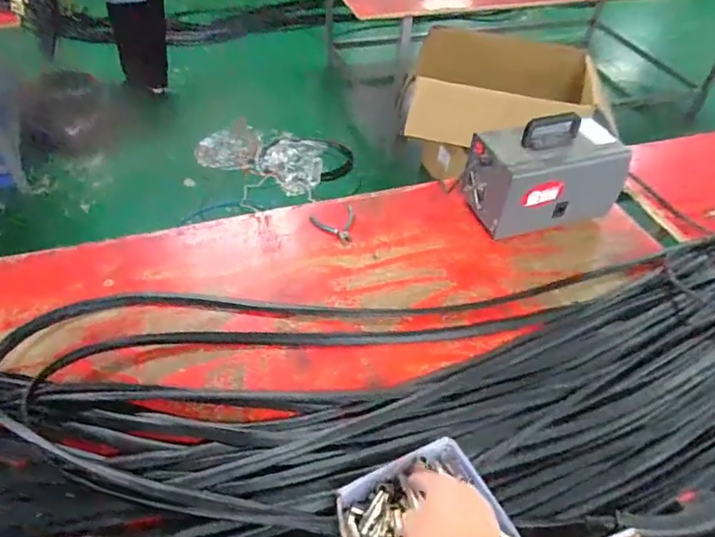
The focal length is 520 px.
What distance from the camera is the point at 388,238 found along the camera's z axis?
1086mm

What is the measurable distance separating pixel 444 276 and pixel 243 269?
15.53 inches

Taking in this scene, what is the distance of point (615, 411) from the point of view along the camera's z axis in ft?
2.713

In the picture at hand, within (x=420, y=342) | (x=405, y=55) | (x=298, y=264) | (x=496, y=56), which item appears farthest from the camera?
(x=496, y=56)

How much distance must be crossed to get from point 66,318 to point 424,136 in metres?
1.622

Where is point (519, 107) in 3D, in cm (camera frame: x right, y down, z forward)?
(61.4, -61.1, 198.5)

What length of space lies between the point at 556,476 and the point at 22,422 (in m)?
0.757

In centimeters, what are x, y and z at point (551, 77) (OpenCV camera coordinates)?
(92.2, -90.7, 248.1)

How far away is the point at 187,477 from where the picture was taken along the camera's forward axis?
730 millimetres

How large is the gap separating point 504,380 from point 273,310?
0.413 m

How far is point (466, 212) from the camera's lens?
115.7 cm

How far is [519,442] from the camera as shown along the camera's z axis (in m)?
0.771

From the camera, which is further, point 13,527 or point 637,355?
point 637,355

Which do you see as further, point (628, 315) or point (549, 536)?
point (628, 315)

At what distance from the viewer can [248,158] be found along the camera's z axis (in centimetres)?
260.3

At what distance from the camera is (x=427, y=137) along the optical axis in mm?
2171

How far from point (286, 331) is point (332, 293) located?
121 mm

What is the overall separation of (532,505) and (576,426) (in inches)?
5.88

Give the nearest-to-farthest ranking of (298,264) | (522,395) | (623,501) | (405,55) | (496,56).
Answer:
(623,501) < (522,395) < (298,264) < (405,55) < (496,56)

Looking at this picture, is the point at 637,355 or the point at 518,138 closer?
the point at 637,355

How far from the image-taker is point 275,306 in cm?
94.3

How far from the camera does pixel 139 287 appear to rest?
3.284 ft

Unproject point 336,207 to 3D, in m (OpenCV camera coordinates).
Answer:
(-0.046, -0.133, 1.140)
